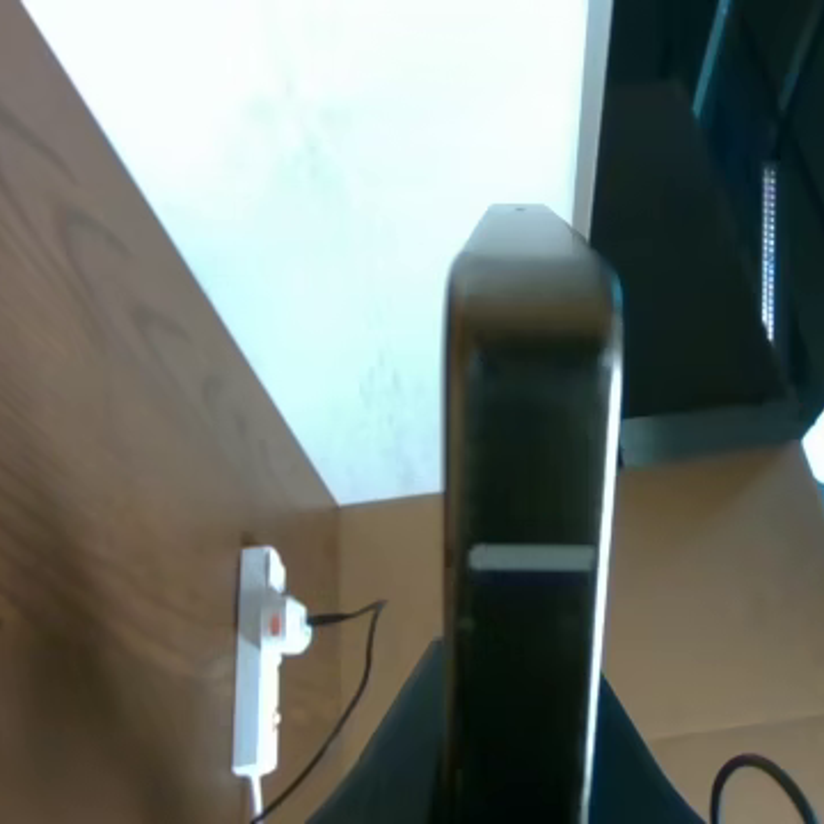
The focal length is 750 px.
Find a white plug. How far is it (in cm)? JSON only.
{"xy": [273, 632], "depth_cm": 68.1}
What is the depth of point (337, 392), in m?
0.905
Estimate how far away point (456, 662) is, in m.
0.061
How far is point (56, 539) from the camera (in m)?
0.423
